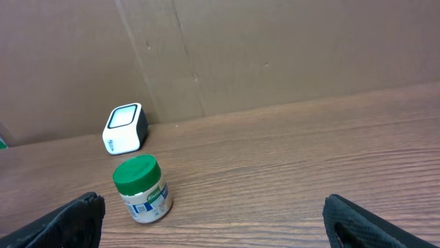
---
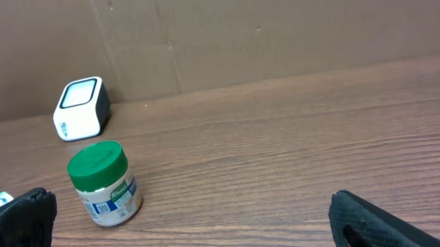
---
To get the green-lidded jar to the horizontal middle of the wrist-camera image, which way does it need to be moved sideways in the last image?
right
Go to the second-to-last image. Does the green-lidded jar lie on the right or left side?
left
